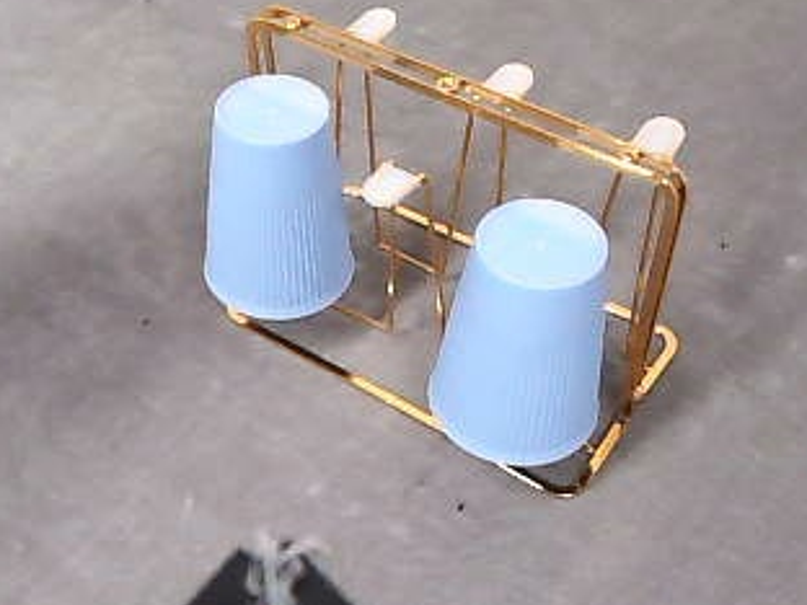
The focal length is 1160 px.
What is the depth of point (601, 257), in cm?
47.8
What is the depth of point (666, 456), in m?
0.59
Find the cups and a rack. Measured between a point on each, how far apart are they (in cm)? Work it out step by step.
Cups: pixel (278, 200), depth ≈ 53.3 cm
Rack: pixel (660, 249), depth ≈ 50.4 cm
Offset across the image ≈ 16.7 cm
Depth offset = 53.3 − 50.4 = 2.9 cm
Total distance = √(offset across the image² + depth offset²) = √(16.7² + 2.9²) = 16.9 cm
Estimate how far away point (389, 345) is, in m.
0.64
